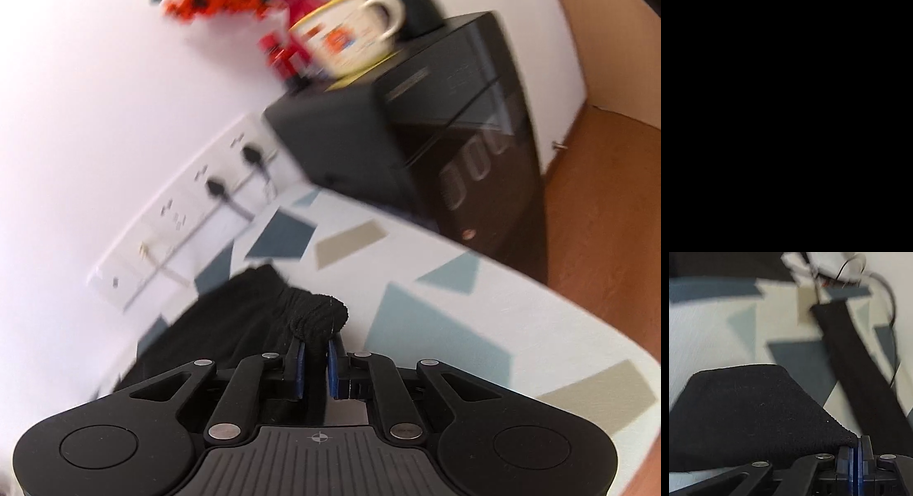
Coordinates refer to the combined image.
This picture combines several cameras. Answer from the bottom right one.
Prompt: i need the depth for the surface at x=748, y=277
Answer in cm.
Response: 35.1 cm

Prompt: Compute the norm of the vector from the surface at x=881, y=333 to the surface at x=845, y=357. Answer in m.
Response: 0.180 m

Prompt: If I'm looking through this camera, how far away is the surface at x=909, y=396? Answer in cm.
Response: 56.9 cm

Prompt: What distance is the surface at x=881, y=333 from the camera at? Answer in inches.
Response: 22.2 in

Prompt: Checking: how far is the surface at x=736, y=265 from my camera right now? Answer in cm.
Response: 34.3 cm

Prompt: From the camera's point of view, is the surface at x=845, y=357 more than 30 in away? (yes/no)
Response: no

